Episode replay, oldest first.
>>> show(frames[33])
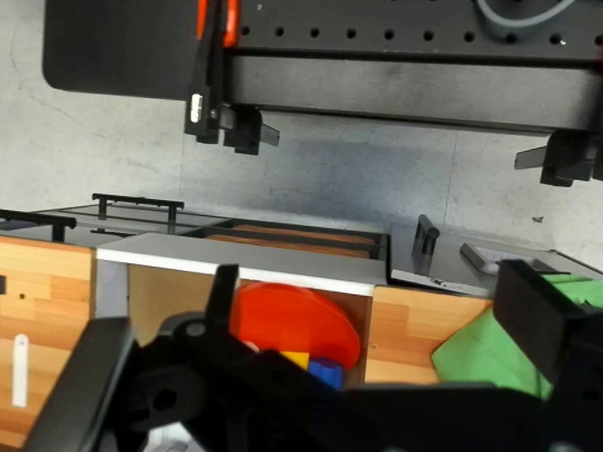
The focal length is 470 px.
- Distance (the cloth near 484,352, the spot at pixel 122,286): 46 centimeters
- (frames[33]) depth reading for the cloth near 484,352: 47 centimeters
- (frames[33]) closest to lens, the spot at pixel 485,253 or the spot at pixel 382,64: The spot at pixel 382,64
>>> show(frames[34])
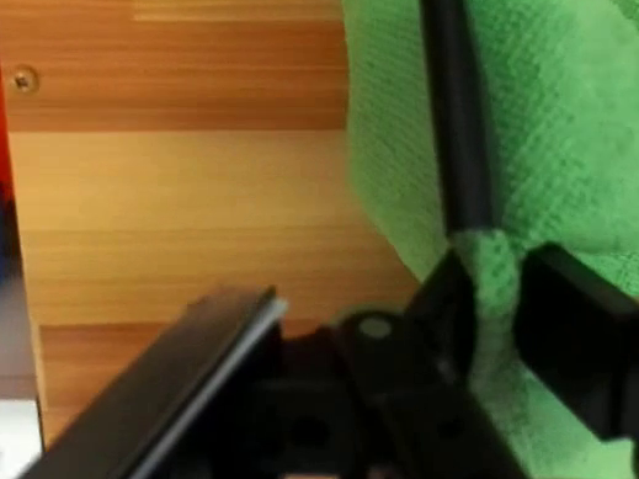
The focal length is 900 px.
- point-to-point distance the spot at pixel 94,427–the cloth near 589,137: 11 centimeters
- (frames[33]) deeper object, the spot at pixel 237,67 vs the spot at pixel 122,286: The spot at pixel 122,286
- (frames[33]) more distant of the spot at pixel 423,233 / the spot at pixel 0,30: The spot at pixel 0,30
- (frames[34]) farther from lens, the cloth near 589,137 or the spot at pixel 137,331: The spot at pixel 137,331
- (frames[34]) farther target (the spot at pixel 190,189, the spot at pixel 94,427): The spot at pixel 190,189
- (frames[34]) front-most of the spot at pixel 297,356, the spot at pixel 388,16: The spot at pixel 297,356
